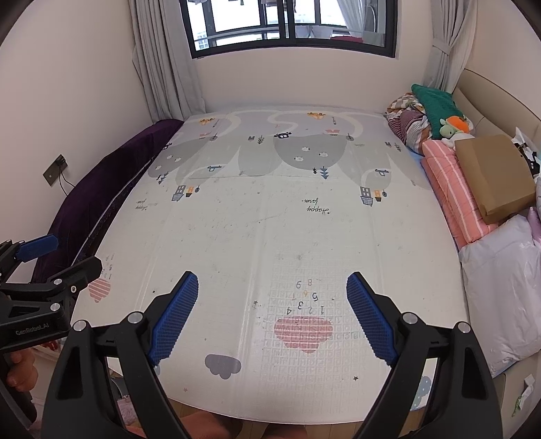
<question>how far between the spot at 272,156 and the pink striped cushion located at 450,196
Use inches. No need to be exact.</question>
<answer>34 in</answer>
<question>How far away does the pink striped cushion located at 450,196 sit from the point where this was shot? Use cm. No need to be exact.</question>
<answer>66 cm</answer>
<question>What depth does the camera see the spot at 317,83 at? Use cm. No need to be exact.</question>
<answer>131 cm</answer>
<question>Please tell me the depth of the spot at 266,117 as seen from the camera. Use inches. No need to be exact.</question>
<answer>53 in</answer>
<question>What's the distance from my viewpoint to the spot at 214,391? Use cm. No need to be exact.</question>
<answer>43 cm</answer>
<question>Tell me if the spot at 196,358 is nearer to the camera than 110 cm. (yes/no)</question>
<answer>yes</answer>
